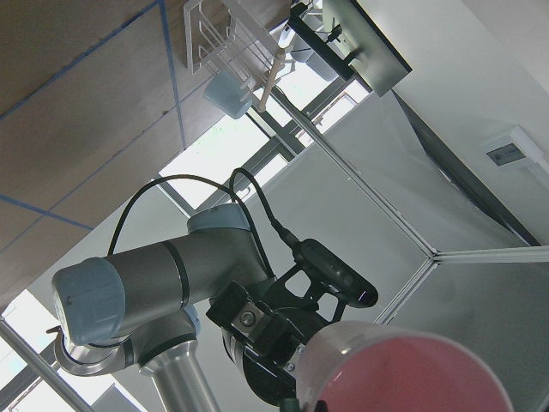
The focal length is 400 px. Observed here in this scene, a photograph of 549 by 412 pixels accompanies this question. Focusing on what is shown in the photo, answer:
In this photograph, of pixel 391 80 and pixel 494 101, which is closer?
pixel 391 80

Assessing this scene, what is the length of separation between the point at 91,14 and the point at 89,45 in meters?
0.056

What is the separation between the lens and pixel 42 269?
3.947 feet

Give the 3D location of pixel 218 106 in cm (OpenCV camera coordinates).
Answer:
(-11.6, -21.0, 81.9)

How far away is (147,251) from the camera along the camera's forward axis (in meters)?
0.448

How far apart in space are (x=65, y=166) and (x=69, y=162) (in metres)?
0.012

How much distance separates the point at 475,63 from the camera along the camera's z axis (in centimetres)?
230.3

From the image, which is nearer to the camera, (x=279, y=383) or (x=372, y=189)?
(x=279, y=383)

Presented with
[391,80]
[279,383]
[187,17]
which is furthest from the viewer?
[391,80]

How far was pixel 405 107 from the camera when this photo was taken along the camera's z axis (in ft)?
10.050

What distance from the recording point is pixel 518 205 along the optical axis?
2.929 meters

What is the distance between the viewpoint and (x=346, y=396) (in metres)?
0.214

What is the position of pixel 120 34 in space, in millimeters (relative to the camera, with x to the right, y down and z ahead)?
(-231, -260, 596)

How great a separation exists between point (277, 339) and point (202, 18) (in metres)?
0.629

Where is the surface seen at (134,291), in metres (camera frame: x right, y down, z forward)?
(-0.146, 0.086, 0.414)

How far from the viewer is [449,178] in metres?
3.083

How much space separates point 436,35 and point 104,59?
228.2 centimetres

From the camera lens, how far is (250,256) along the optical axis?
0.491 meters

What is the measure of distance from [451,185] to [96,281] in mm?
3102

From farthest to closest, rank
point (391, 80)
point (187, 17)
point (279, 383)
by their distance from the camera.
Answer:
1. point (391, 80)
2. point (187, 17)
3. point (279, 383)

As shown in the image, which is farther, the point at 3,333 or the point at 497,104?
the point at 497,104

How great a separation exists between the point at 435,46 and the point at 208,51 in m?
2.024

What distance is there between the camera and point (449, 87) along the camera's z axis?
258.7 centimetres
